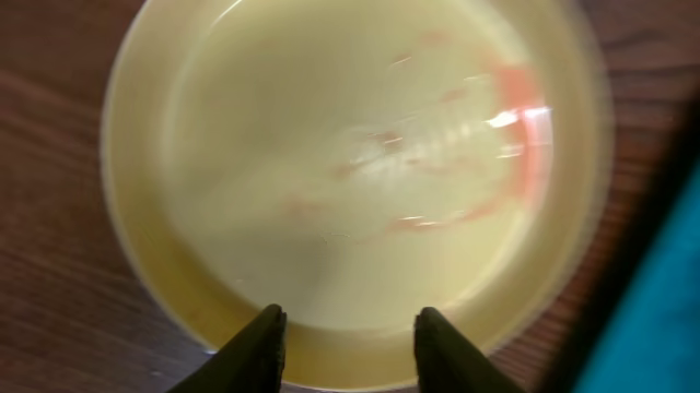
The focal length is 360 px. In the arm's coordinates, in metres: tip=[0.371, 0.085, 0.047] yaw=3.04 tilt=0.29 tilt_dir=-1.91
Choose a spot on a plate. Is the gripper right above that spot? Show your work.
Plate: at (356, 142)
Going straight down, the gripper lands at: (340, 255)
Gap right in the picture ≈ 0.005 m
Gap up in the picture ≈ 0.047 m
Picture right, in the arm's axes = (cos(yaw), sin(yaw)) = (cos(3.04), sin(3.04)) = (-0.995, 0.101)
Picture up, in the arm's axes = (-sin(yaw), cos(yaw)) = (-0.101, -0.995)
Move = gap right * picture right + gap up * picture up = 0.005 * (-0.995, 0.101) + 0.047 * (-0.101, -0.995) = (-0.010, -0.046) m
Target = tip + move = (0.371, 0.085) + (-0.010, -0.046) = (0.361, 0.039) m
Distance to move = sqrt((-0.010)^2 + (-0.046)^2) = 0.047 m
Lined up (within 0.02 m)? 0.047 >= 0.02, so no
